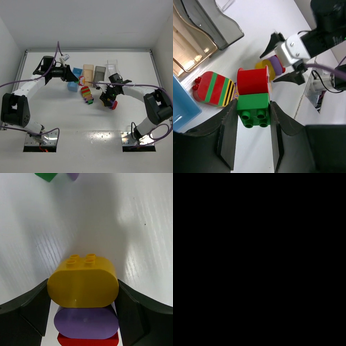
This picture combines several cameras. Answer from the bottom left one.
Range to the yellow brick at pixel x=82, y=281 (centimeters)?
Somewhere near 11.3 centimeters.

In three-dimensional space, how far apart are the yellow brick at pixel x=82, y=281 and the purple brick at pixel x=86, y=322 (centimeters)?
Approximately 4.0 centimeters.

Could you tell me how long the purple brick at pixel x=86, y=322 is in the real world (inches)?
Roughly 2.3 inches.

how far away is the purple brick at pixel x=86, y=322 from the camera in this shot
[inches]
I'd estimate 4.9 inches.

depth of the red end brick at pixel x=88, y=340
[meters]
Looks like 0.135 meters.

